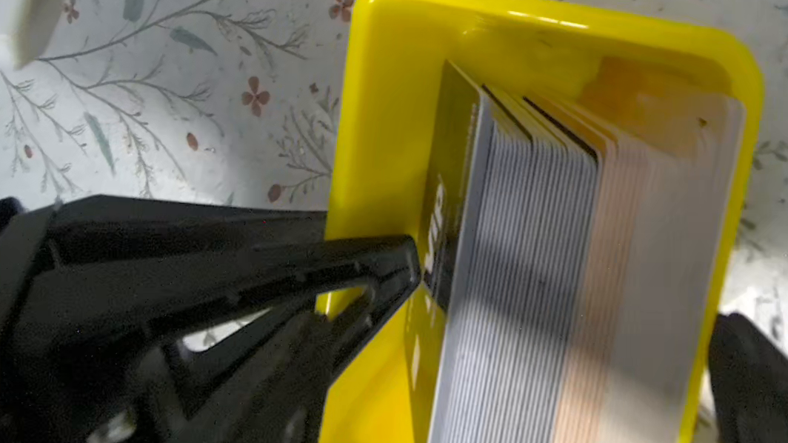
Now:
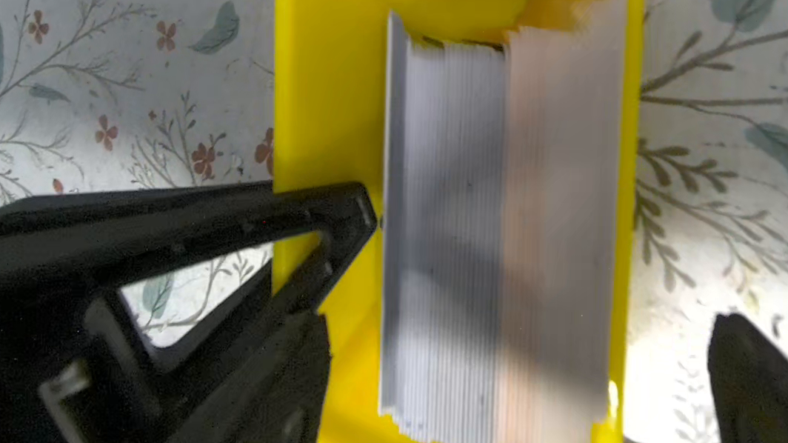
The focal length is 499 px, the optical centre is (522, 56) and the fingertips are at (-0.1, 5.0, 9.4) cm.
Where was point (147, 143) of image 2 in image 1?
[304, 118]
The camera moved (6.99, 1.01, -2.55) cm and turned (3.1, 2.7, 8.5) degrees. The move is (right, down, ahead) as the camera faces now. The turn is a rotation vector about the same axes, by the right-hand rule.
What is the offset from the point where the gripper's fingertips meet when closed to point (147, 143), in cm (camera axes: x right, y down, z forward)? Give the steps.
Same point in image 1: (304, 118)
Lens distortion: small
Without the rotation = (304, 118) rotated by (-3.1, -2.7, -8.5) degrees = (287, 182)
Shift in x = 287 − 147 = 140 px
Pixels from centre = 287 − 522 = -235 px
Depth = (focal length × move right − pixels from centre × move ahead) / shift = (499 × 6.99 − (-235) × (-2.55)) / 140 = (3488.01 − 599.25) / 140 = 2888.76 / 140 = 20.6 cm
Right of the camera ≈ -15.5 cm
Down from the camera ≈ 3.4 cm
From the fingertips = (right, down, depth) − fingertips = (-15.5, 3.4, 20.6) − (-0.1, 5.0, 9.4) = (-15.4, -1.6, 11.2) cm
Is that point where the fingertips would close? no
